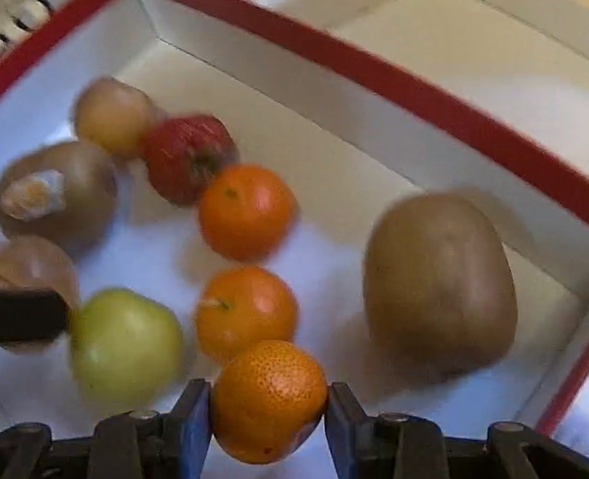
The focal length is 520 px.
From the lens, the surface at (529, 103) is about thirty-one centimetres away.
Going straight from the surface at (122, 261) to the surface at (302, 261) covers nine centimetres.
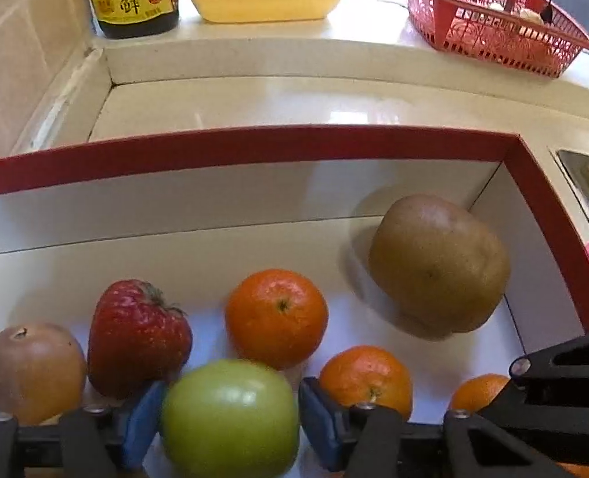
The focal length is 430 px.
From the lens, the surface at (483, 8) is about thirty-one centimetres away.
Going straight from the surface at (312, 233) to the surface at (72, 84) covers twenty-three centimetres.
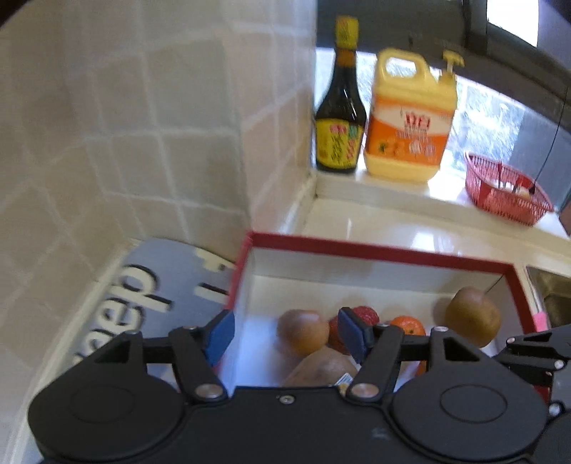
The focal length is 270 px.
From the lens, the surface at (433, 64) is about thirty-one centimetres away.
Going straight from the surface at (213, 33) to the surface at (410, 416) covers twenty-one centimetres.
